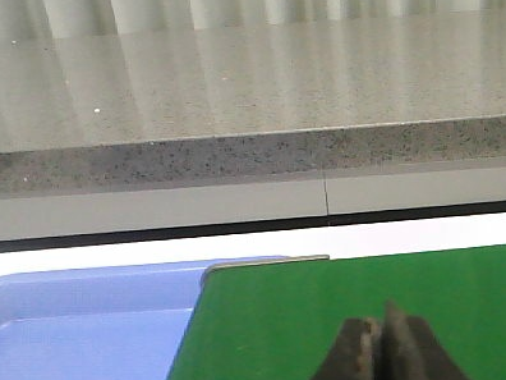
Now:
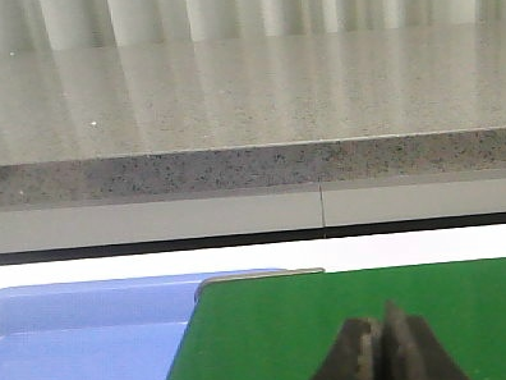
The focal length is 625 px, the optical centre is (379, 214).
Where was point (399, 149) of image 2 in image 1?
[403, 136]
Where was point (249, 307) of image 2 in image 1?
[254, 294]
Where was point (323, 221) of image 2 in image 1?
[327, 209]
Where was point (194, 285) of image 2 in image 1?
[199, 272]
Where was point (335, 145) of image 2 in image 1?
[339, 132]
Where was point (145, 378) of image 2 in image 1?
[150, 364]
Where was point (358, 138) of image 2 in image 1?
[362, 126]
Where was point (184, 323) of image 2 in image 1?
[190, 309]
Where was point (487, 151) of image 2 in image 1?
[492, 139]
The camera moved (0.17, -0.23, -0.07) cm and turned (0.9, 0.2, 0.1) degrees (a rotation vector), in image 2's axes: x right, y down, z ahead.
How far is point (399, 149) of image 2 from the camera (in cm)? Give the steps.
In image 1: (403, 136)
Lens distortion: small
Without the rotation = (403, 136) rotated by (-0.9, -0.2, -0.1) degrees = (401, 146)
Parallax in y = 146 - 149 = -3 px, too small to triangulate
Estimated depth ≈ 55.1 cm
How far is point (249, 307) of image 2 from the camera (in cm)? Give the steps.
In image 1: (254, 294)
Lens distortion: small
Without the rotation = (254, 294) rotated by (-0.9, -0.2, -0.1) degrees = (252, 304)
Parallax in x = 252 - 249 = 3 px, too small to triangulate
Estimated depth ≈ 36.1 cm
